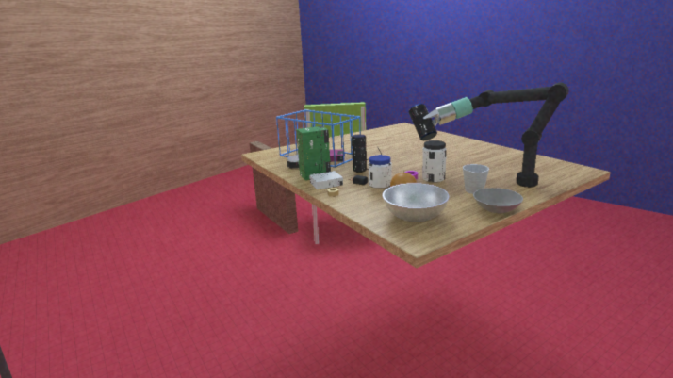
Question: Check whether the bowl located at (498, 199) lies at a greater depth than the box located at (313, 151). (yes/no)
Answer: No.

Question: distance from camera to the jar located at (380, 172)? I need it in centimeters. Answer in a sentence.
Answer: The image puts the jar located at (380, 172) at a depth of 135 centimeters.

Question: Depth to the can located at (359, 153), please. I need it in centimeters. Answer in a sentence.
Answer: As far as I can tell, the can located at (359, 153) is 151 centimeters from the camera.

